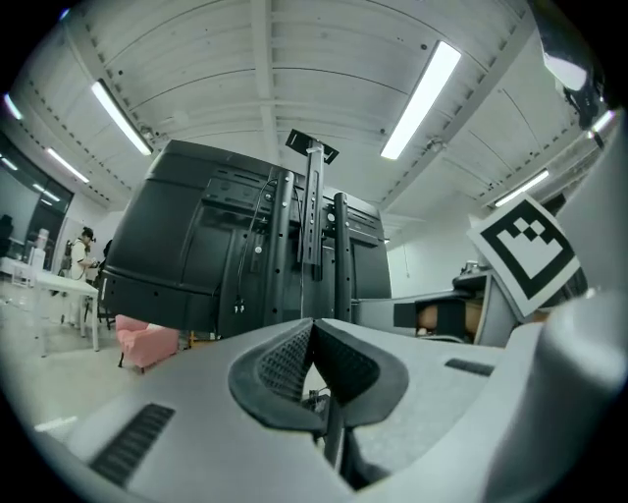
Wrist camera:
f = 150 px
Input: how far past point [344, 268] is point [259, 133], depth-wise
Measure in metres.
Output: 1.03
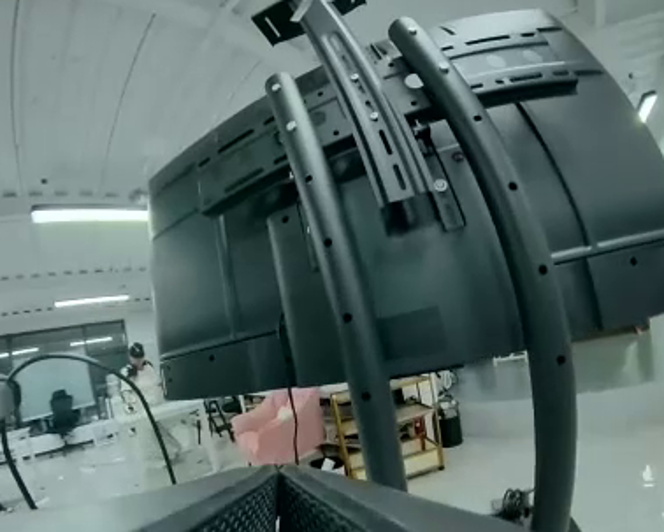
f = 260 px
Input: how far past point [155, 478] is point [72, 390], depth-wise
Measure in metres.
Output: 1.43
